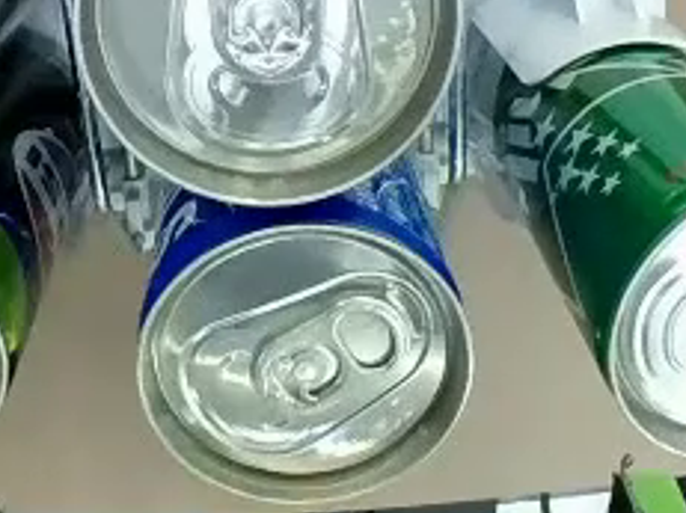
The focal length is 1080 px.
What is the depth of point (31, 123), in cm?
23.2
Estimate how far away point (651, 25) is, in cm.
22.3
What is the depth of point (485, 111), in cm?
26.8
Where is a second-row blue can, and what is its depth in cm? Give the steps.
Position in the image: (307, 357)
Endpoints: (142, 363), (465, 320)
Size in the image = √((465 − 142)² + (363 − 320)²) = 326 px
Actual size ≈ 5.0 cm
Depth = focal length × actual size ÷ size in the image = 1080 × 5.0 ÷ 326 = 16.6 cm
